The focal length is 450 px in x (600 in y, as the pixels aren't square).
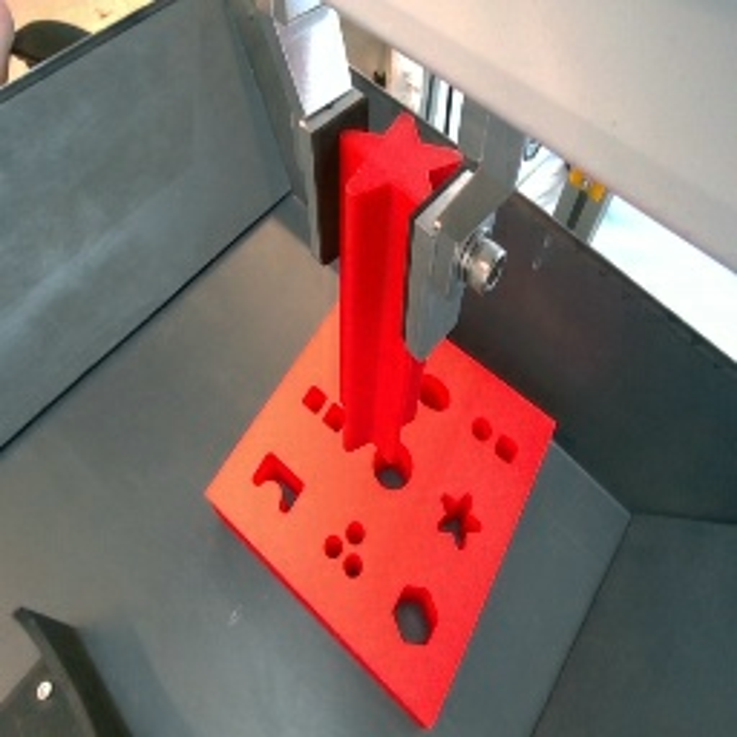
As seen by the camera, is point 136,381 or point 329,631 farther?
point 136,381

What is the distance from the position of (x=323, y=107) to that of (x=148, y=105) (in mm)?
475

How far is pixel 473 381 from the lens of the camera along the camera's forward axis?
436mm

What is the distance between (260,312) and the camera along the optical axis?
0.526 m

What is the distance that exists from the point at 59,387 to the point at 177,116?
0.865 ft

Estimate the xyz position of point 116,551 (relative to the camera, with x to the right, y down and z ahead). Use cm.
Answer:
(-22.7, 12.8, 41.5)

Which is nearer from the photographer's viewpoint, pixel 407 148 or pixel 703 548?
pixel 407 148

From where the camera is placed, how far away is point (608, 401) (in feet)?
1.347

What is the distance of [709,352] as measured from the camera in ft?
1.089

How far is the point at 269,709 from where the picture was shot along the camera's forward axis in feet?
1.209

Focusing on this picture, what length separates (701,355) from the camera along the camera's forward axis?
336mm

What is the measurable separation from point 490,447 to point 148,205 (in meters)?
0.422

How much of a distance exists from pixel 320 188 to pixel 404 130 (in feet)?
0.093

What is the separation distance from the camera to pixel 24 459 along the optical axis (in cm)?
44.8

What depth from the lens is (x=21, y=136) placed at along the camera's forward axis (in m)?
0.449

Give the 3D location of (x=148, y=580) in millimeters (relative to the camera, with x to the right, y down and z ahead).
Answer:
(-193, 145, 406)

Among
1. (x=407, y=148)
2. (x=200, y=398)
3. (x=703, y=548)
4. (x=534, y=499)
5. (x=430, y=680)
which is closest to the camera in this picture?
(x=407, y=148)

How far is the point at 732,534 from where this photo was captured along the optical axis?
0.365m

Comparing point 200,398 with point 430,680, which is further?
point 200,398

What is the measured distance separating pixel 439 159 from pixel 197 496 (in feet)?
1.264

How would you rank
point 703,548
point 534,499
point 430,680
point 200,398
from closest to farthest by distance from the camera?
point 430,680 → point 703,548 → point 534,499 → point 200,398

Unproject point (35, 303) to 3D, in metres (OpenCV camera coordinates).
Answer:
(-0.334, -0.050, 0.458)

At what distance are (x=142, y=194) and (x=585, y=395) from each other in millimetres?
499
